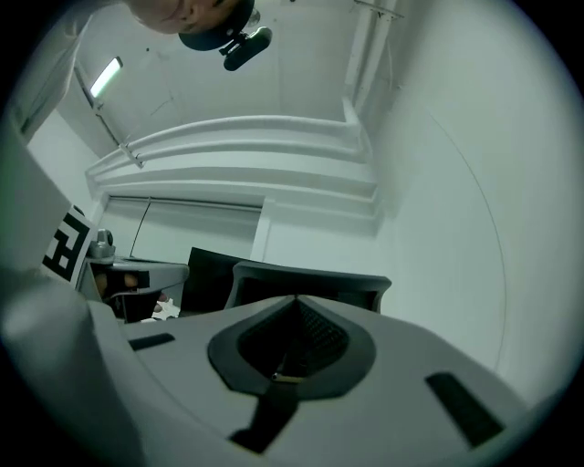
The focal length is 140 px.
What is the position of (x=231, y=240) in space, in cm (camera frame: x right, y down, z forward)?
(-58.2, 9.0, 122.0)

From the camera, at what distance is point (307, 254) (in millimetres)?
1037

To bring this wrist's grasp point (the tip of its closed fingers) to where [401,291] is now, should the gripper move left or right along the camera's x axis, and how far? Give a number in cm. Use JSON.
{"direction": "right", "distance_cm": 74.0}

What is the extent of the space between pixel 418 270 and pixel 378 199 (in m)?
0.71

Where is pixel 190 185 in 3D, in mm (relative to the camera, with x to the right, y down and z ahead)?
(-1069, -467, 1194)

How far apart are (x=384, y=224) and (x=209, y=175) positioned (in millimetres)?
1700

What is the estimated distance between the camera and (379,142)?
46.62 inches

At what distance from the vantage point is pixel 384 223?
1030mm

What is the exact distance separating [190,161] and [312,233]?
141.8 cm

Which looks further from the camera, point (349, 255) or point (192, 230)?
point (192, 230)

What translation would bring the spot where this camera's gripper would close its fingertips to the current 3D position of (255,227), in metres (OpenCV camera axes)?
(-0.347, -0.082, 1.159)

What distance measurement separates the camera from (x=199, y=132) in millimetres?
778

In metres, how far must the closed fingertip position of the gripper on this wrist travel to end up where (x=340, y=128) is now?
0.95

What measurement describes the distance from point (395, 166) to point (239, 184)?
1.40 m

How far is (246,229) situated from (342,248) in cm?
86.8

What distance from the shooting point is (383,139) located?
3.594 feet

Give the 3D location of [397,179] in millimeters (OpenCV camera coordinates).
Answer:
(836, -416, 923)

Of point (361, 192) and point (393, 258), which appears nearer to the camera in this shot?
point (393, 258)

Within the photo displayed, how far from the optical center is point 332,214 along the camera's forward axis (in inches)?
45.55

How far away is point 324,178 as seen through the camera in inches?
44.86

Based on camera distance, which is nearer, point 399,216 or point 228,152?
point 399,216

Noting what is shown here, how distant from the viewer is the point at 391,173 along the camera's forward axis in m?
0.99

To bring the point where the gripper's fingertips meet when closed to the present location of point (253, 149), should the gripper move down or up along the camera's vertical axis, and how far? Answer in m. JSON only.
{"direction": "up", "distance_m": 0.665}

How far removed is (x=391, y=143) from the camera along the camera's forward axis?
0.97 metres

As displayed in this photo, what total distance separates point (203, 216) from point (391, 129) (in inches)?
80.71
